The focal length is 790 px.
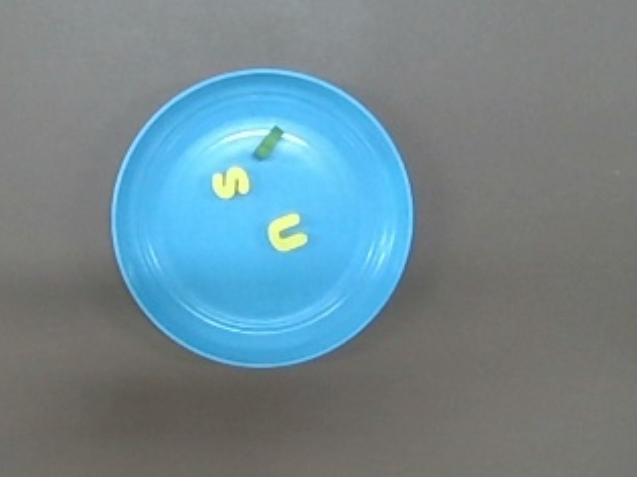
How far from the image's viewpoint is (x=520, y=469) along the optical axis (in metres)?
0.589

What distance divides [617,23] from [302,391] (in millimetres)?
327

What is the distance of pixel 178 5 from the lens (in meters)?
0.512

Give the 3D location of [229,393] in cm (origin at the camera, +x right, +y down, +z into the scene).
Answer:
(-6.4, 11.1, 55.4)

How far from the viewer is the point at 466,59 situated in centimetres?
54.1

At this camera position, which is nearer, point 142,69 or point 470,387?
point 142,69

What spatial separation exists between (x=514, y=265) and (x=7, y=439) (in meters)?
0.381

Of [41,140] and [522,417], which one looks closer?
[41,140]

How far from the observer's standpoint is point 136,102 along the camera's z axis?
1.697ft

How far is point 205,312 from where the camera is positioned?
0.532 m

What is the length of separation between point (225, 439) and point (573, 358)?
0.835 feet

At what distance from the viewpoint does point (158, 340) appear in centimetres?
54.2

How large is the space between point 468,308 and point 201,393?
0.197 meters

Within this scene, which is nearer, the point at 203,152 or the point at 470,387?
the point at 203,152

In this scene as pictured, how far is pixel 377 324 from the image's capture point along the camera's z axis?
1.835 feet

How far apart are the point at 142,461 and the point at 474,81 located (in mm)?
352

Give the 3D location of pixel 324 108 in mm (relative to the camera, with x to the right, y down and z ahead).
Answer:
(3, -85, 519)

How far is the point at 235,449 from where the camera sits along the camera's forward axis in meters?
0.561

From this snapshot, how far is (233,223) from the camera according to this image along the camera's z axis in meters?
0.529

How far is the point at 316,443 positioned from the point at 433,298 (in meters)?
0.134

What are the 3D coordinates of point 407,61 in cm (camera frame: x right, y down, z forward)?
(5.7, -11.7, 53.6)
